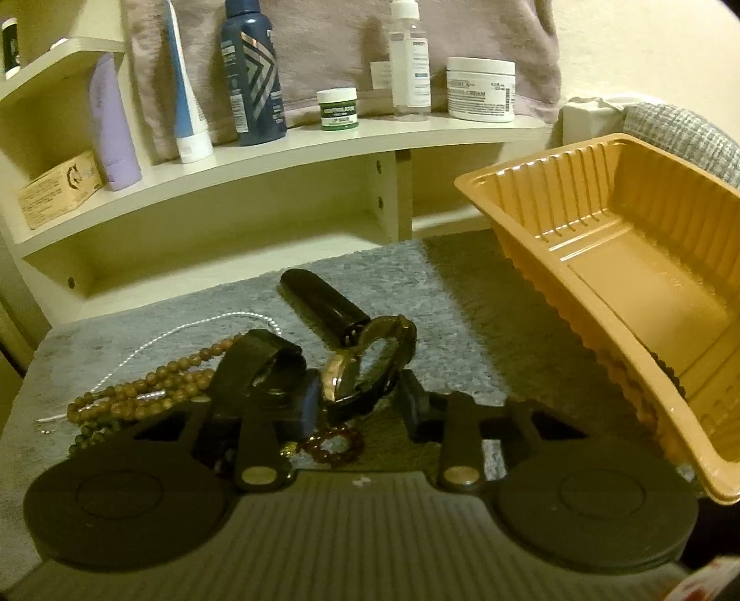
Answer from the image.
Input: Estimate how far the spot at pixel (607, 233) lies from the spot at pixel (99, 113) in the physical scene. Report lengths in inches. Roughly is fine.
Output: approx. 16 in
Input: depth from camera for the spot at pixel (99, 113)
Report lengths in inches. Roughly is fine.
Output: approx. 7 in
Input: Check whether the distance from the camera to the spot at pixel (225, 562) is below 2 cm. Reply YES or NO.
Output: NO
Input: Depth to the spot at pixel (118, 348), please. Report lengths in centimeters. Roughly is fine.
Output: approx. 20 cm
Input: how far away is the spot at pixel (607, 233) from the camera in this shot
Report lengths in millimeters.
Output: approx. 236 mm
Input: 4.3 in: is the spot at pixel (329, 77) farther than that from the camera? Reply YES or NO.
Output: YES
